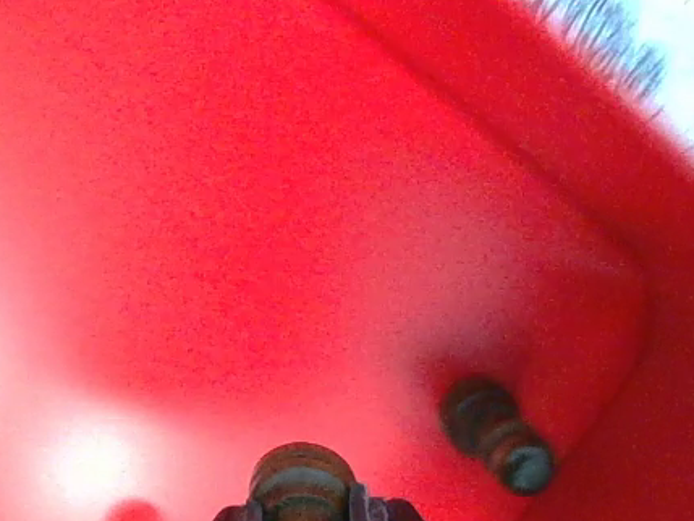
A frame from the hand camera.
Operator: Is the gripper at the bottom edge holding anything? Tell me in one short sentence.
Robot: It seems to have a rounded brown object between its dark tips, though most of it is cut off by the edge.
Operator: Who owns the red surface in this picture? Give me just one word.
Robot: Unknown
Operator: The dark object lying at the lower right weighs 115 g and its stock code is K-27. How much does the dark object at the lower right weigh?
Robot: 115 g
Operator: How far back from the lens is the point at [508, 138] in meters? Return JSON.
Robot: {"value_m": 0.127}
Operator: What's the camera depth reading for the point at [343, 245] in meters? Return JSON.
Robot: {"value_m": 0.129}
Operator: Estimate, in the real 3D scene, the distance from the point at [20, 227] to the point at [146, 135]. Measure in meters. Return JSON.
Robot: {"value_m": 0.027}
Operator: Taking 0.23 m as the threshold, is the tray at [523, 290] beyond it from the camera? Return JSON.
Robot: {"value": false}
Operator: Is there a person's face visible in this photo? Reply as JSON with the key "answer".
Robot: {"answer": "no"}
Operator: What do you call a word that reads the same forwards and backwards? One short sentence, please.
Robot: It is called a palindrome.
